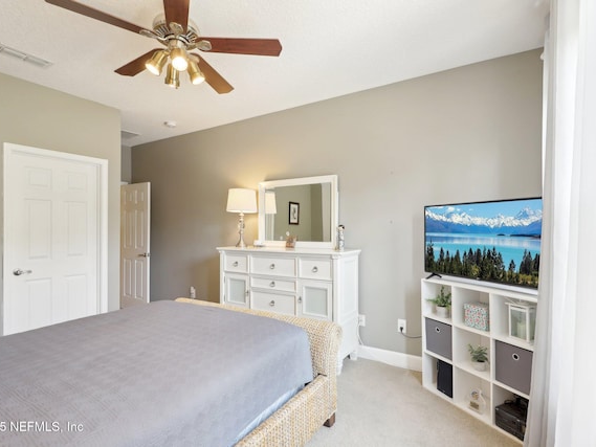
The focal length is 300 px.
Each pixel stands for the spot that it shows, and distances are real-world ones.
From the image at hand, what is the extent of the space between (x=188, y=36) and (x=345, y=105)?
1770 mm

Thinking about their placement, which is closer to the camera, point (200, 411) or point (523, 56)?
point (200, 411)

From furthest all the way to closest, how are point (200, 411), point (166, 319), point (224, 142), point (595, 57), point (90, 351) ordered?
point (224, 142)
point (166, 319)
point (90, 351)
point (200, 411)
point (595, 57)

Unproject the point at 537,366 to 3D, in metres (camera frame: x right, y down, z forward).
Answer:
(1.14, 0.68, 1.42)

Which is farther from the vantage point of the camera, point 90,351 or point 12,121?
point 12,121

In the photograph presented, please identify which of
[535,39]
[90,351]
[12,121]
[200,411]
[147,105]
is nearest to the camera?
[200,411]

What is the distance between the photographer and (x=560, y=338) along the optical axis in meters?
1.32

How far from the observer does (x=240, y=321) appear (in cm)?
173

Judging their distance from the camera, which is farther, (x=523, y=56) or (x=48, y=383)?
(x=523, y=56)

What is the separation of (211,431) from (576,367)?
3.58 feet

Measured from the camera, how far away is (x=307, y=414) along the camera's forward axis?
62.7 inches

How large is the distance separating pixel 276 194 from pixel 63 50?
2.14 m

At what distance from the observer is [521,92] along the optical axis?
2239 mm

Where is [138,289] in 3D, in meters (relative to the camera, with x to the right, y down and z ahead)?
(-2.28, 0.94, 4.37)

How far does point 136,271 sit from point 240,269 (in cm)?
217

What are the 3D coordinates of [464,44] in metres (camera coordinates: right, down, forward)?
(1.20, -1.29, 2.17)

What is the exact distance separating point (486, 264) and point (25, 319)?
3875mm

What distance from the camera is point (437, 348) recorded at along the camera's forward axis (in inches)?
89.9

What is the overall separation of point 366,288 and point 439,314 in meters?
0.75

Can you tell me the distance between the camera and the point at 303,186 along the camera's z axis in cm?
325

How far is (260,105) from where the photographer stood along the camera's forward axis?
329cm

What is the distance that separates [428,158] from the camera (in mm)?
2626

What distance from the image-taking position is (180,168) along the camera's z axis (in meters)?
4.33
